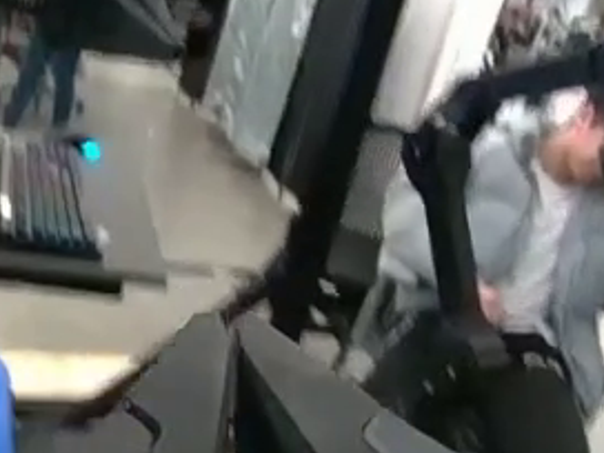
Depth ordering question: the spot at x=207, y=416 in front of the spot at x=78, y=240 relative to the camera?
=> Yes.
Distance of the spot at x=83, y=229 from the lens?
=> 1034 mm.
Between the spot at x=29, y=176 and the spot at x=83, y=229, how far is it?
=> 196 mm.
